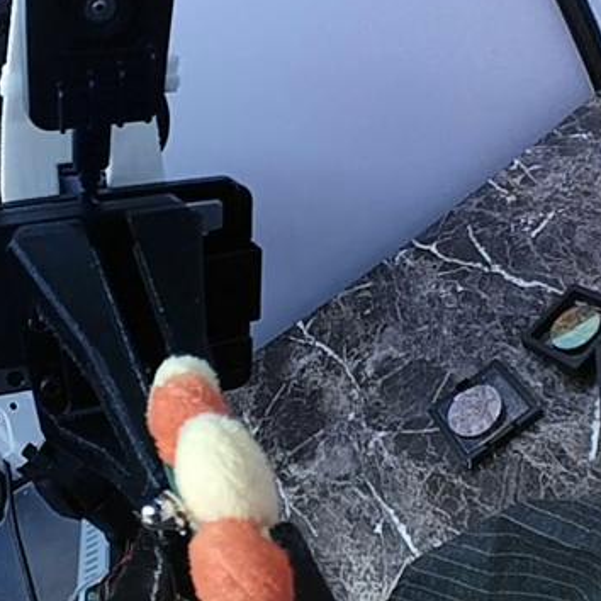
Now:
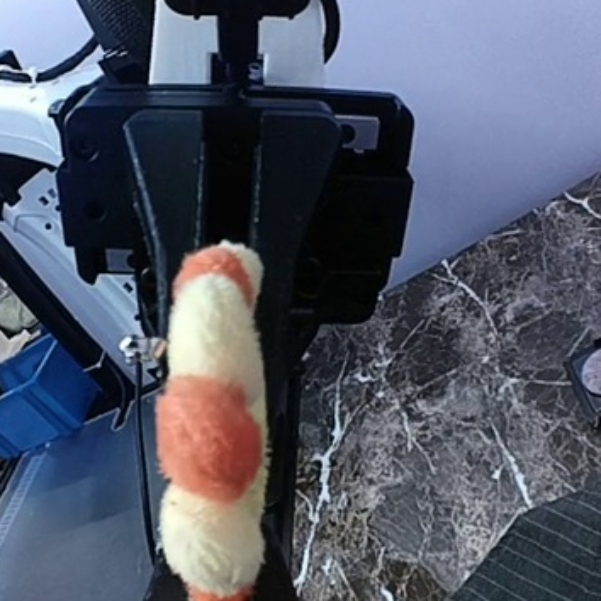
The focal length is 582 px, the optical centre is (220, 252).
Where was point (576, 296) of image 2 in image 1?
[434, 342]
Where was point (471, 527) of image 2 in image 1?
[361, 583]
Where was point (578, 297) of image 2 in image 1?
[435, 343]
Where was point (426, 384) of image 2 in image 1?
[296, 448]
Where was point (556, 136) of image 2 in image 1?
[398, 187]
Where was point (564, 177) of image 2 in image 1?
[407, 225]
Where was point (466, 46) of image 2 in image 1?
[300, 110]
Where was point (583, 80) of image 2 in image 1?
[420, 129]
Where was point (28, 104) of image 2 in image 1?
out of view
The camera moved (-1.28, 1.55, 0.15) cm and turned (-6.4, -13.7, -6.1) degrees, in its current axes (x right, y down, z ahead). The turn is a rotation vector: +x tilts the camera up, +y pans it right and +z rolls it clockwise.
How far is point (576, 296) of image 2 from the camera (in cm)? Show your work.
Match in image 1: (434, 342)
Lens distortion: too large to triangulate
Estimated depth ~ 44.2 cm
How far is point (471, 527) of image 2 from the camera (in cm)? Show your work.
Match in image 1: (361, 583)
Lens distortion: too large to triangulate
Estimated depth ~ 33.9 cm
